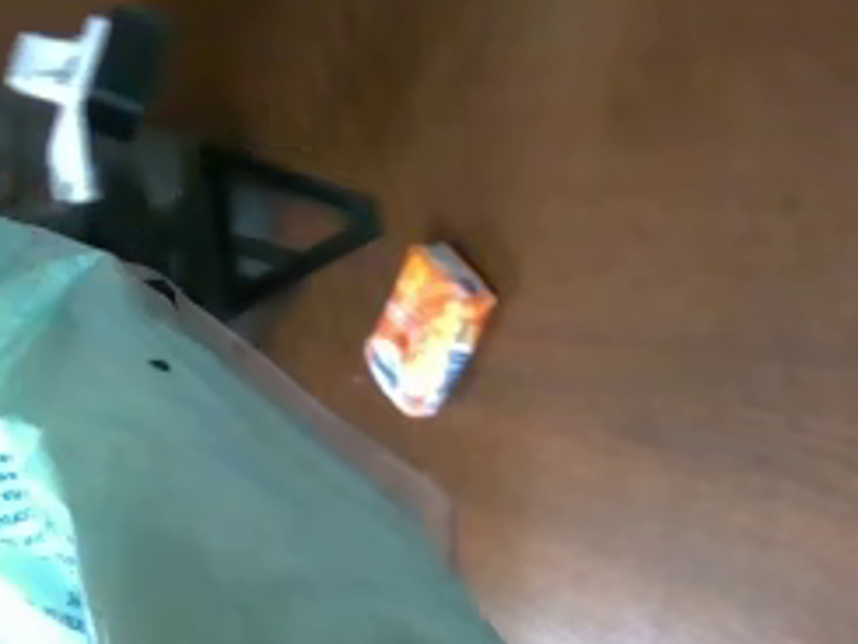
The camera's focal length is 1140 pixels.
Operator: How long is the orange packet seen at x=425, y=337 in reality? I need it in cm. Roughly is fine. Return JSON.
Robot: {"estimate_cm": 8}
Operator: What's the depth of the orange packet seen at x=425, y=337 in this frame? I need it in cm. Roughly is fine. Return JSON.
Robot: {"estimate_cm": 56}
